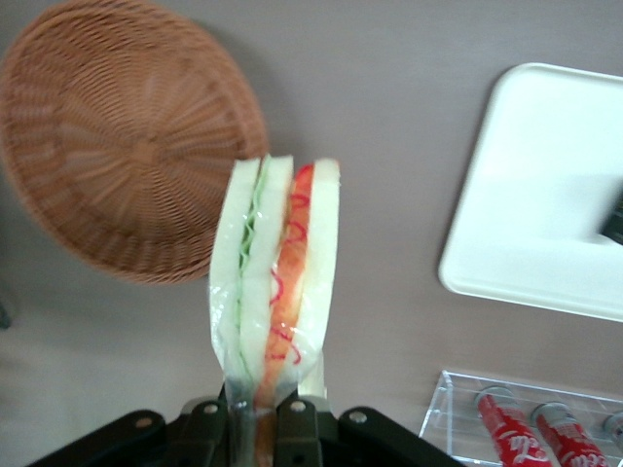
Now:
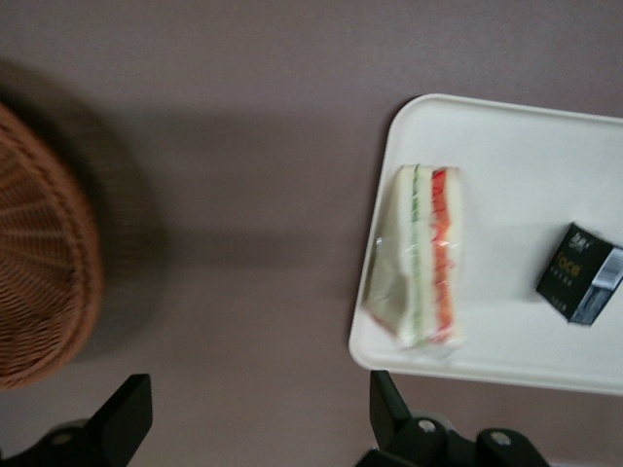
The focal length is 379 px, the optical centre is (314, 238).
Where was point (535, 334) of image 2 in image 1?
[596, 272]
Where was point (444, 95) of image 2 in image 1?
[539, 65]
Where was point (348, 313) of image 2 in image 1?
[440, 246]
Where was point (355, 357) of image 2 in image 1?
[443, 283]
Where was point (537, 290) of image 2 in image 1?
[603, 233]
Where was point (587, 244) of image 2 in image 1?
out of view
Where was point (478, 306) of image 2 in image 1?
[549, 245]
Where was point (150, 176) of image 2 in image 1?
[299, 122]
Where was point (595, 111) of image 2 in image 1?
out of view
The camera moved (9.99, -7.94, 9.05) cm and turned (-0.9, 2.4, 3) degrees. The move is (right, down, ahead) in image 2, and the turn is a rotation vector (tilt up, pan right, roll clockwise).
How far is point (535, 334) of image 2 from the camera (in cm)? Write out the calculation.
Match in image 1: (596, 272)
Lens distortion: small
Corrected for the turn = (596, 272) rotated by (0.9, -2.4, -3) degrees = (573, 251)
Parallax in y = 251 - 334 = -83 px
Pixels from centre = 251 - 238 = 13 px
Depth = (focal length * move down - pixels from centre * move ahead) / parallax = (379 * (-7.94) - 13 * 9.05) / (-83) = (-3009.26 - 117.65) / (-83) = -3126.91 / (-83) = 37.7 cm
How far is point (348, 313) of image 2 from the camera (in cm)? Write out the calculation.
Match in image 1: (440, 246)
Lens distortion: small
Corrected for the turn = (440, 246) rotated by (0.9, -2.4, -3) degrees = (423, 234)
Parallax in y = 234 - 313 = -79 px
Pixels from centre = 234 - 238 = -4 px
Depth = (focal length * move down - pixels from centre * move ahead) / parallax = (379 * (-7.94) - (-4) * 9.05) / (-79) = (-3009.26 - (-36.2)) / (-79) = -2973.06 / (-79) = 37.6 cm
